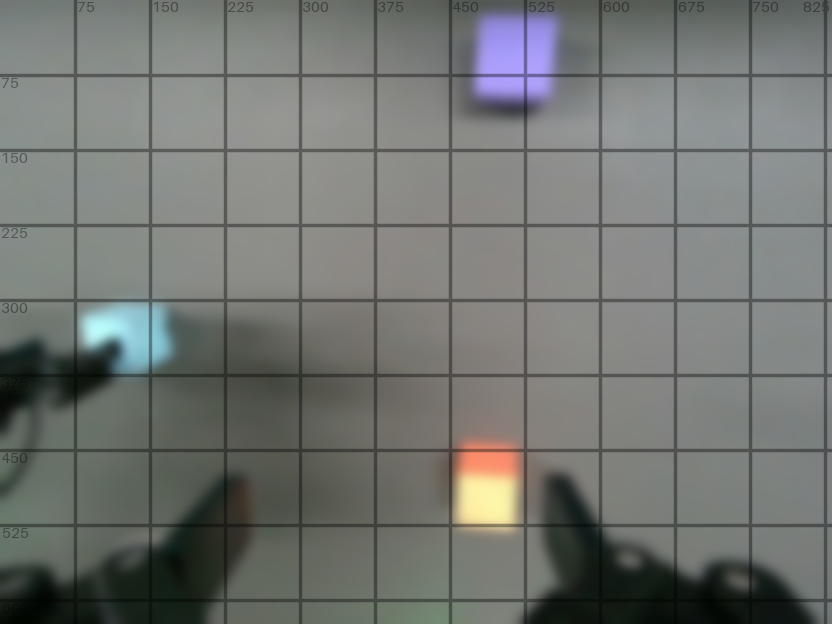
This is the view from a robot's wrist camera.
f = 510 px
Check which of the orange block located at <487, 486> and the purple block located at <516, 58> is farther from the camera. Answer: orange block
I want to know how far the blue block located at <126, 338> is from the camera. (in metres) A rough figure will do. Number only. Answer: 0.52
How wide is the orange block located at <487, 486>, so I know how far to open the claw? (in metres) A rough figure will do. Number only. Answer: 0.06
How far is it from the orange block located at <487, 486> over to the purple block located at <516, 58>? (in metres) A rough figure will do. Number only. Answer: 0.39
